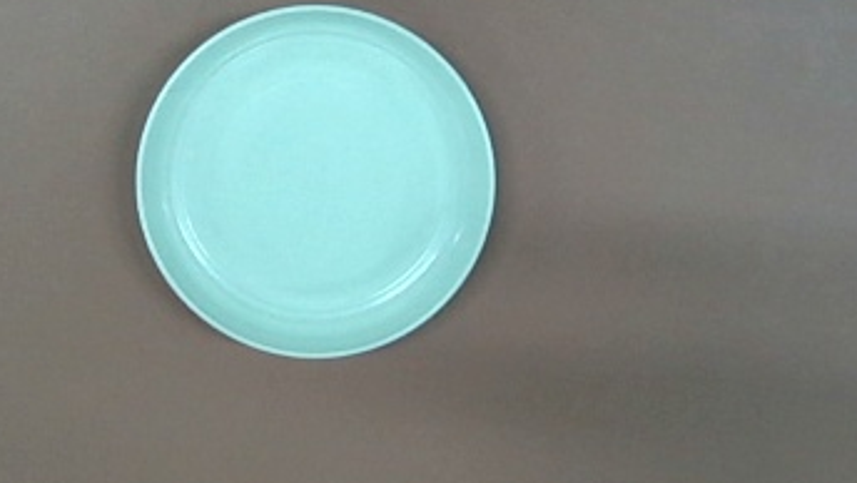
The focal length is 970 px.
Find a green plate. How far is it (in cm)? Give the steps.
Position in the image: (315, 165)
Edge pixels: (138, 181), (494, 181)
Apparent size = 494 - 138 = 356 px
True size ≈ 19.9 cm
Depth = focal length · true size / apparent size = 970 · 19.9 / 356 = 54.2 cm
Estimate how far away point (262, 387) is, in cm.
58.2
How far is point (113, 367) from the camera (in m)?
0.577
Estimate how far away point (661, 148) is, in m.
0.563
